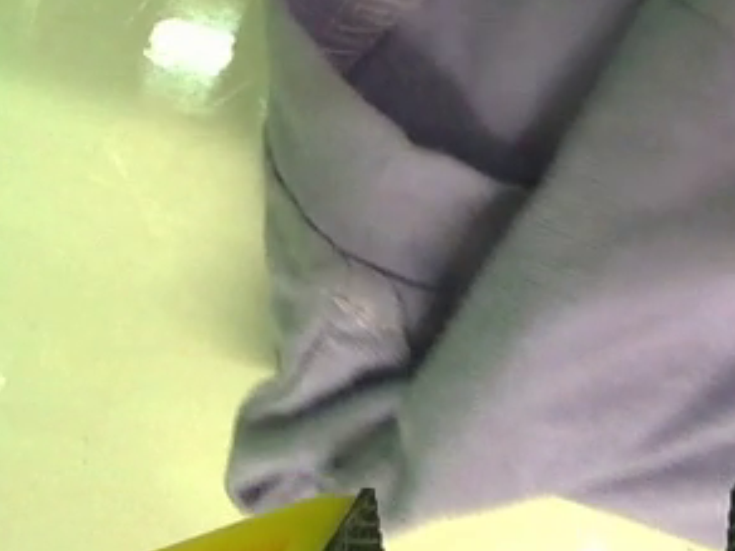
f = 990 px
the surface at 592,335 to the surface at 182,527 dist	7.3 cm
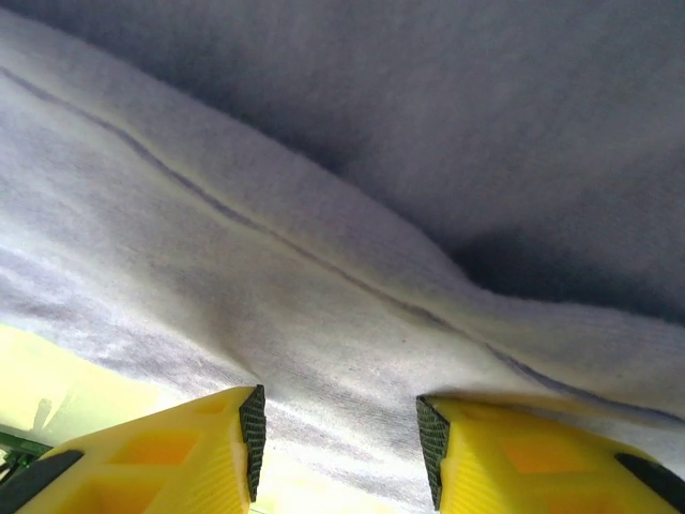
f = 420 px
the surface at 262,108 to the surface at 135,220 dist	4.1 cm
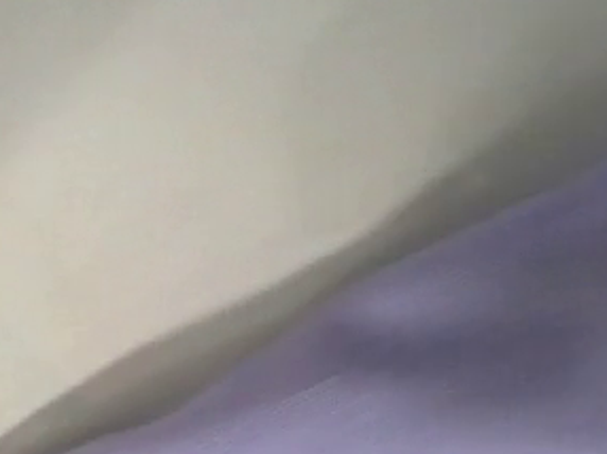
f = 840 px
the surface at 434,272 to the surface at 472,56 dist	2.8 cm
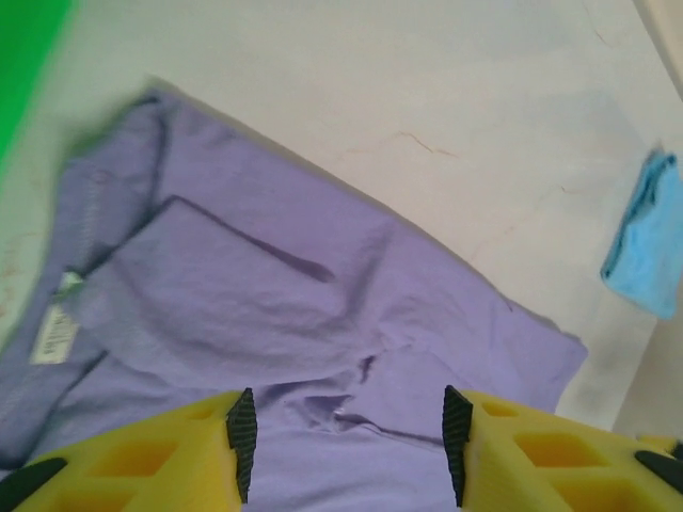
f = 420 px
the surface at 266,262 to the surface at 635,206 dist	55.3 cm
